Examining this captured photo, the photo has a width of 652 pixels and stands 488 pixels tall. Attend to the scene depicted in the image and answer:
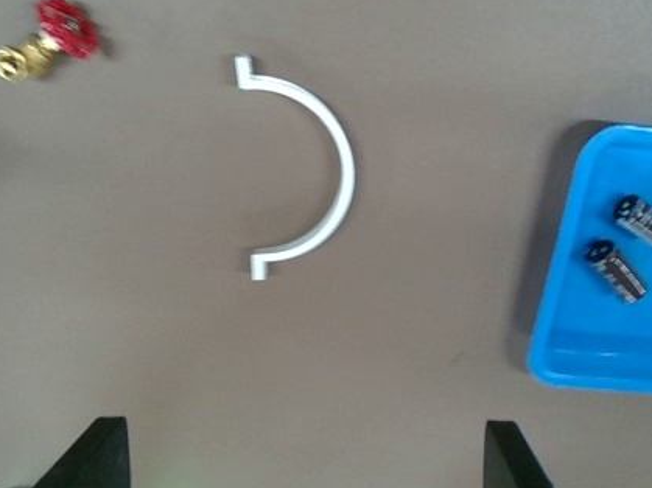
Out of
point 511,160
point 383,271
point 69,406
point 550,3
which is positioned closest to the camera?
point 550,3

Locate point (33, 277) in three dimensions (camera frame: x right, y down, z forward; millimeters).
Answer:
(-275, 31, 575)

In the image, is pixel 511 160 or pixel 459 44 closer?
pixel 459 44

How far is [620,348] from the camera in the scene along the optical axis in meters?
0.614

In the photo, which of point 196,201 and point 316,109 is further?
point 196,201

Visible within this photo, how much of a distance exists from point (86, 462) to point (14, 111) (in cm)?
46.8

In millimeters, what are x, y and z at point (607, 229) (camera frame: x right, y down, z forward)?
(269, -14, 565)

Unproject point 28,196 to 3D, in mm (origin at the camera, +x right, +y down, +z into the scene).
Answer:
(-267, -43, 546)

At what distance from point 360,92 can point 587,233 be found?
25.6 cm

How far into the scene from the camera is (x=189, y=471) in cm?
66.5

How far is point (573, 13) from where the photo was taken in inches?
19.45

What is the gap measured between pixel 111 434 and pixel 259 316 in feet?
1.470

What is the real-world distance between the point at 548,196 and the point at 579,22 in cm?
15.5

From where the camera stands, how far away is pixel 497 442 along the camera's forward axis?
139mm

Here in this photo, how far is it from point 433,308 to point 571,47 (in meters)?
0.271

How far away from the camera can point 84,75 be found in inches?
19.96

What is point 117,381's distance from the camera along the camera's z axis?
2.036ft

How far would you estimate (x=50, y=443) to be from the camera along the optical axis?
0.648 metres

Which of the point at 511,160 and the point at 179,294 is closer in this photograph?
the point at 511,160

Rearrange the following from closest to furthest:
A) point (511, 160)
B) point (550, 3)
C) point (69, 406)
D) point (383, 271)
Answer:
point (550, 3), point (511, 160), point (383, 271), point (69, 406)

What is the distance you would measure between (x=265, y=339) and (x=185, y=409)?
118mm

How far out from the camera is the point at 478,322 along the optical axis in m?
0.604

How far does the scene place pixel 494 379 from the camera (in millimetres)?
630
